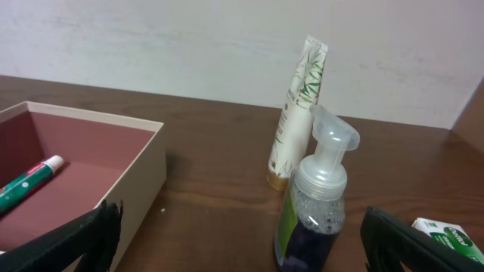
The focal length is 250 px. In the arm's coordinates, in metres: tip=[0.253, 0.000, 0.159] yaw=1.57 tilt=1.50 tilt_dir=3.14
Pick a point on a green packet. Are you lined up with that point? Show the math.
Green packet: at (448, 233)
Going straight down, the gripper lands: below the picture
Offset right in the picture ≈ 0.252 m
Offset up in the picture ≈ 0.130 m
Picture right, in the arm's axes = (cos(yaw), sin(yaw)) = (cos(1.57), sin(1.57)) = (0.001, 1.000)
Picture up, in the arm's axes = (-sin(yaw), cos(yaw)) = (-1.000, 0.001)
Move = offset right × picture right + offset up × picture up = 0.252 × (0.001, 1.000) + 0.130 × (-1.000, 0.001) = (-0.130, 0.252) m
New position = tip + move = (0.253, 0.000) + (-0.130, 0.252) = (0.123, 0.252) m
Length of the move = √((-0.130)² + 0.252²) = 0.284 m
Lined up (within 0.02 m)? 0.284 ≥ 0.02, so no
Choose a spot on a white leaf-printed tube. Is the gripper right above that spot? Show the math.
White leaf-printed tube: at (290, 144)
Going straight down, the gripper lands: below the picture
Offset right in the picture ≈ 0.069 m
Offset up in the picture ≈ 0.208 m
Picture right, in the arm's axes = (cos(yaw), sin(yaw)) = (cos(1.57), sin(1.57)) = (0.001, 1.000)
Picture up, in the arm's axes = (-sin(yaw), cos(yaw)) = (-1.000, 0.001)
Move = offset right × picture right + offset up × picture up = 0.069 × (0.001, 1.000) + 0.208 × (-1.000, 0.001) = (-0.208, 0.069) m
New position = tip + move = (0.253, 0.000) + (-0.208, 0.069) = (0.045, 0.069) m
Length of the move = √((-0.208)² + 0.069²) = 0.219 m
Lined up (within 0.02 m)? 0.219 ≥ 0.02, so no
